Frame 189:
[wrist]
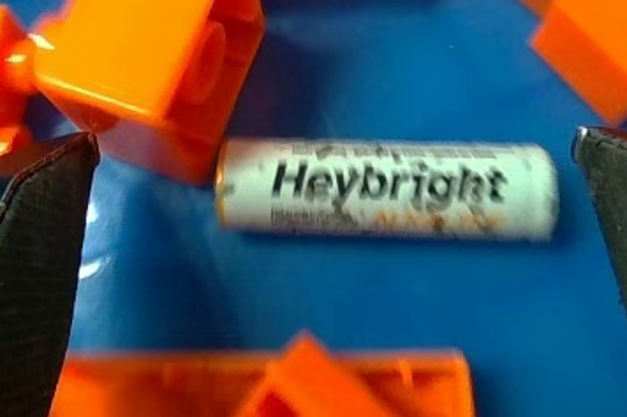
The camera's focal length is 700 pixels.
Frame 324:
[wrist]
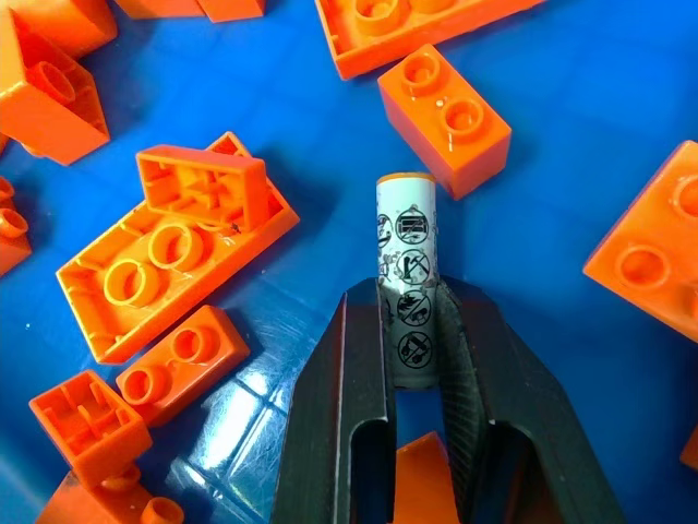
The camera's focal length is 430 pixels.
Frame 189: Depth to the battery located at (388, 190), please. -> about 10.1 centimetres
